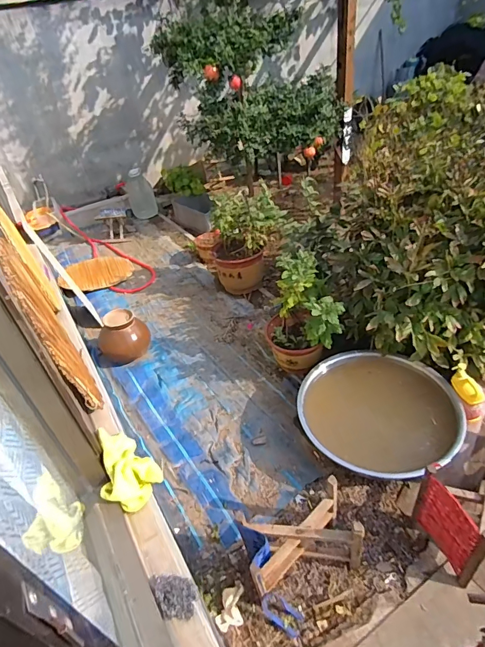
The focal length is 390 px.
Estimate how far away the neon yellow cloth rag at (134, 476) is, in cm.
94.1
